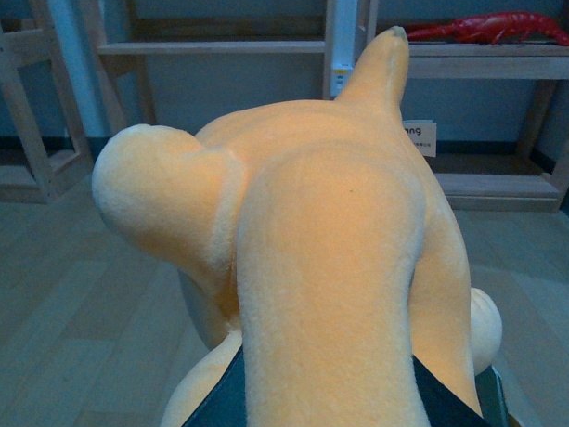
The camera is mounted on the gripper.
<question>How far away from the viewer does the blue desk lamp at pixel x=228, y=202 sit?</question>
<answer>The camera can't see the blue desk lamp from here.</answer>
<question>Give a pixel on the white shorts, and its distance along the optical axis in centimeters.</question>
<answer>I can't spot any white shorts.</answer>
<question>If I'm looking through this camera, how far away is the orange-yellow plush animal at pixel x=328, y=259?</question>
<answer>6.3 centimetres</answer>
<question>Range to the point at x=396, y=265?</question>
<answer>6.7 centimetres</answer>
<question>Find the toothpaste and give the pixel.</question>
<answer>The camera can't see the toothpaste from here.</answer>
